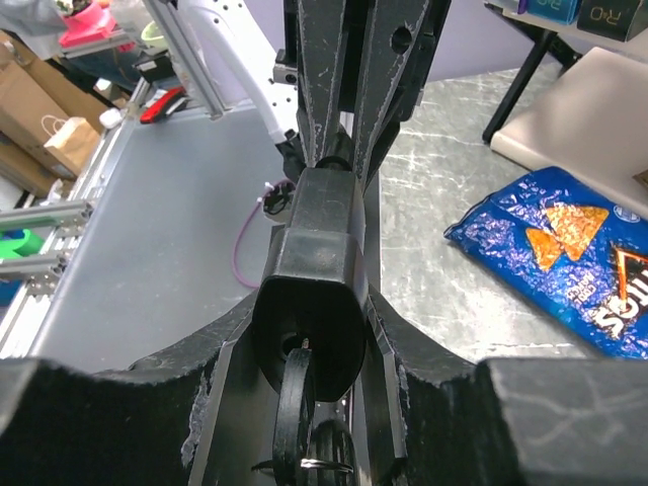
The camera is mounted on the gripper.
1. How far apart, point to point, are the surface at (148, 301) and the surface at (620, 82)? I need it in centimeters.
78.0
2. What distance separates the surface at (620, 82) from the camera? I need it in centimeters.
58.5
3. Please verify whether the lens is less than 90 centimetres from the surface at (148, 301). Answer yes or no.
yes
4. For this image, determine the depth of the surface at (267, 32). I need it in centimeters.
71.0
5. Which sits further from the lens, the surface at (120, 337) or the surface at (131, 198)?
surface at (131, 198)
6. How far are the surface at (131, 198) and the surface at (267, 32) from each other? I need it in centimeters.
39.8
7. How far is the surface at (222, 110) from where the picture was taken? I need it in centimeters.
82.4
